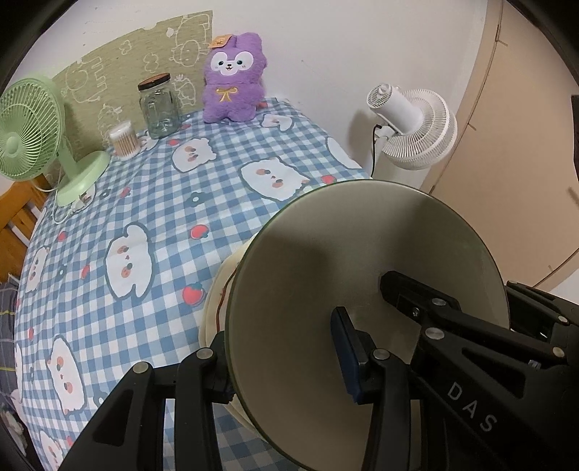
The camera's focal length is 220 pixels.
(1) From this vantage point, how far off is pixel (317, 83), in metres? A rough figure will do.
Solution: Roughly 0.50 metres
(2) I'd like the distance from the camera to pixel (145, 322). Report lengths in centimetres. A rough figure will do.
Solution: Roughly 19 centimetres
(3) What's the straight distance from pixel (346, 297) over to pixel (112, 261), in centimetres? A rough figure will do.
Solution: Roughly 28 centimetres
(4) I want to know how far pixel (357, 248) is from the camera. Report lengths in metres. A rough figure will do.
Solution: Roughly 0.12 metres
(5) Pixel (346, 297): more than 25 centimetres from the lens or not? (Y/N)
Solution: N
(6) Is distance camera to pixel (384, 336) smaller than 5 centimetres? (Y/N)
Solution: N
